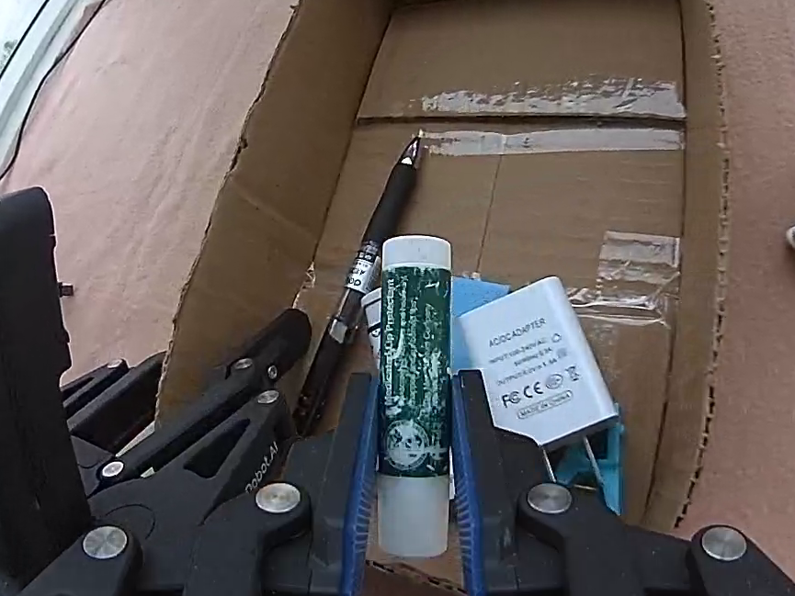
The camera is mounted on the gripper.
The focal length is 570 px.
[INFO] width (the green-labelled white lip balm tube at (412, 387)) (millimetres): 14
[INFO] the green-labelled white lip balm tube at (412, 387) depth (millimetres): 114
